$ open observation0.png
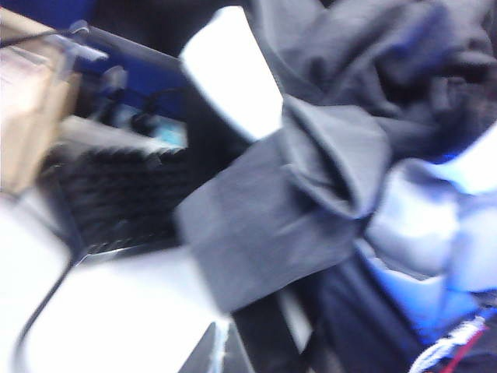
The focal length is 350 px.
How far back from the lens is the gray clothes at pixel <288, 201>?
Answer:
284 millimetres
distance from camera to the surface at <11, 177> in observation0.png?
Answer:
342 millimetres
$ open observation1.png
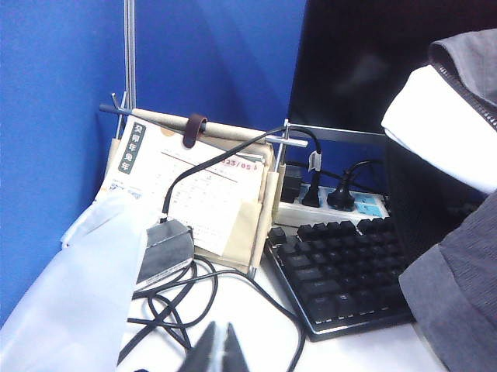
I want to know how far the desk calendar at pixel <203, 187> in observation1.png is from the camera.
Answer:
393 millimetres
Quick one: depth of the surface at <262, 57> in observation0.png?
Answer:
340 millimetres
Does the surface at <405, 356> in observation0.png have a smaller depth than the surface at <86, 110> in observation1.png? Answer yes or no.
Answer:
yes
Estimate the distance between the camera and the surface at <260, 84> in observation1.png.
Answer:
577 millimetres
